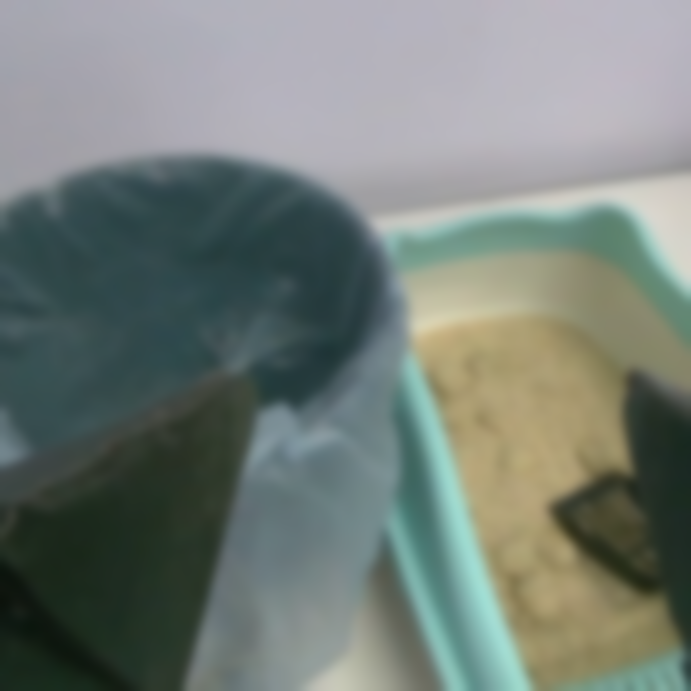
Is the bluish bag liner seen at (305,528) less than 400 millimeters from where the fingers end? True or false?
True

